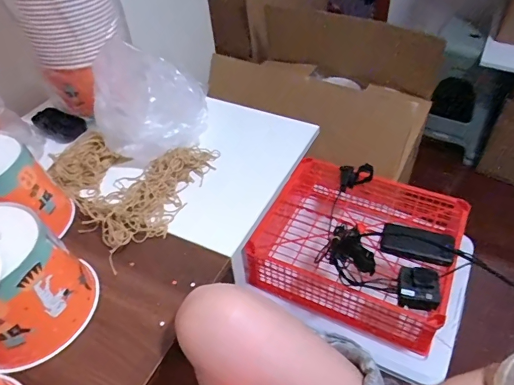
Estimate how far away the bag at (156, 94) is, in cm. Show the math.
Opposite edges: (136, 47), (136, 166)
Real size ≈ 20.1 cm
Apparent size = 166 - 47 = 119 px
Focal length ≈ 400 px
Distance from the camera = focal length * real size / apparent size = 400 * 20.1 / 119 = 67.6 cm
